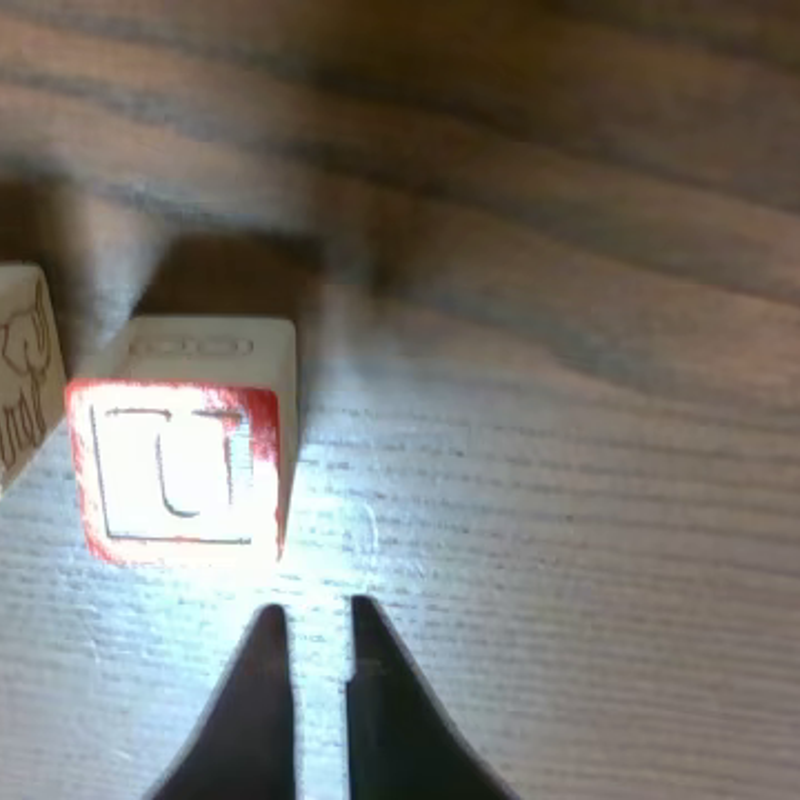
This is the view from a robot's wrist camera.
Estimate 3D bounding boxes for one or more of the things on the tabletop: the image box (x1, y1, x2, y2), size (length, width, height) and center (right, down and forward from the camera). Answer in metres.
- wooden letter block: [67, 316, 298, 562]; [0.030, 0.030, 0.031]; [-0.031, 0.004, 0.113] m

